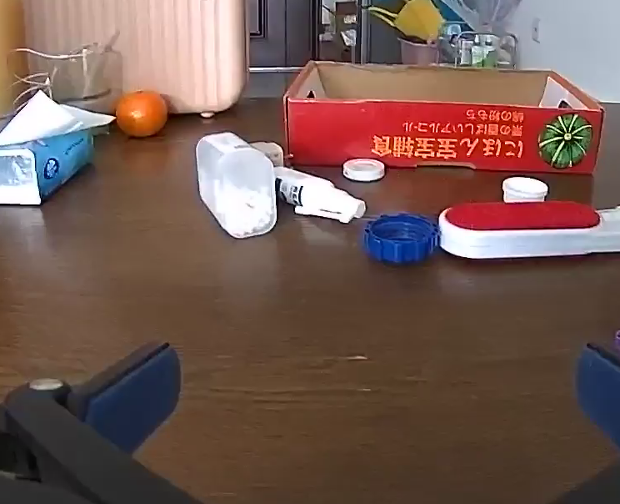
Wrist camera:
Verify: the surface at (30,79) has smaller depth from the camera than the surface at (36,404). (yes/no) no
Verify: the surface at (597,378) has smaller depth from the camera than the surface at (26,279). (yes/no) yes
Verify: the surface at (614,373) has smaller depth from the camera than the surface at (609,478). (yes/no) no
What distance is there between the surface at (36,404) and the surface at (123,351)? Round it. roughly 27 cm
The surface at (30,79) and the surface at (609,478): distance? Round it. roughly 85 cm
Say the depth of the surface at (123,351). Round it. roughly 35 cm
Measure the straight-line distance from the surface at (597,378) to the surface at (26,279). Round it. roughly 40 cm
